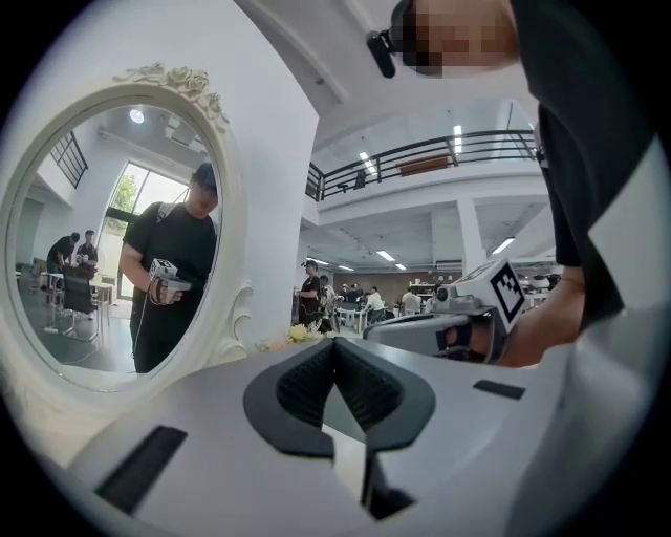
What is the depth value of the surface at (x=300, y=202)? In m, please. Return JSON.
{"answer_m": 0.54}
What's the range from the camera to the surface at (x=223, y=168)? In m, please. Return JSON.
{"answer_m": 0.26}
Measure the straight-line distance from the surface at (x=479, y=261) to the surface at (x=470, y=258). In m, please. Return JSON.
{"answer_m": 0.12}
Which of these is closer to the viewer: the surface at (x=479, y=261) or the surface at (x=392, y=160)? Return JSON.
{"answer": "surface at (x=479, y=261)"}
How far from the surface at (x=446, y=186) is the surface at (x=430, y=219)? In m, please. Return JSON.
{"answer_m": 0.92}
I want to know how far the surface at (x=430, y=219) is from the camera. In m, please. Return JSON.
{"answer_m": 2.71}
